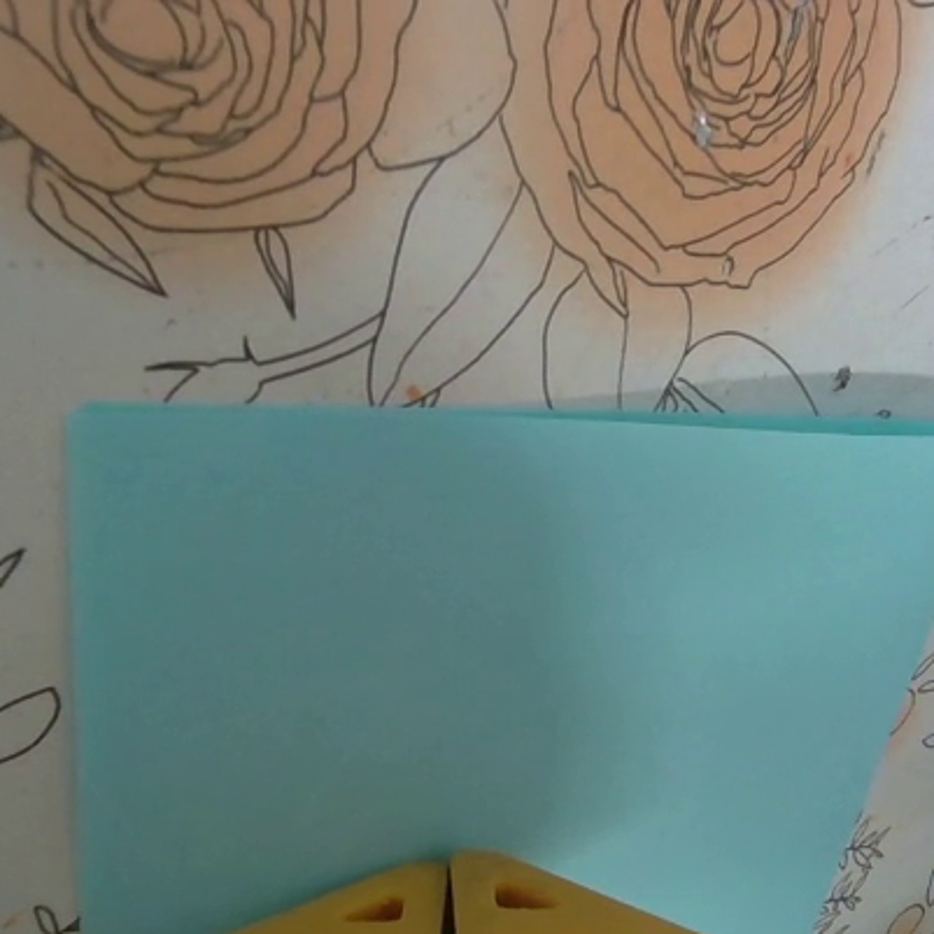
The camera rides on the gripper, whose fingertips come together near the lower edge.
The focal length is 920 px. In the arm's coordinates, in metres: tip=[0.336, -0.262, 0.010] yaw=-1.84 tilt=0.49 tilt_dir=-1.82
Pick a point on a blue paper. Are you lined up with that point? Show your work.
Blue paper: at (597, 651)
Where the gripper would land: (444, 894)
Offset right in the picture ≈ 0.015 m
Offset up in the picture ≈ 0.027 m
Picture right, in the arm's axes = (cos(yaw), sin(yaw)) = (cos(-1.84), sin(-1.84)) = (-0.266, -0.964)
Picture up, in the arm's axes = (-sin(yaw), cos(yaw)) = (0.964, -0.266)
Move = offset right * picture right + offset up * picture up = 0.015 * (-0.266, -0.964) + 0.027 * (0.964, -0.266) = (0.022, -0.022) m
New position = tip + move = (0.336, -0.262) + (0.022, -0.022) = (0.358, -0.284) m
Distance to move = sqrt(0.022^2 + (-0.022)^2) = 0.031 m
Lined up (within 0.02 m)? 0.031 >= 0.02, so no
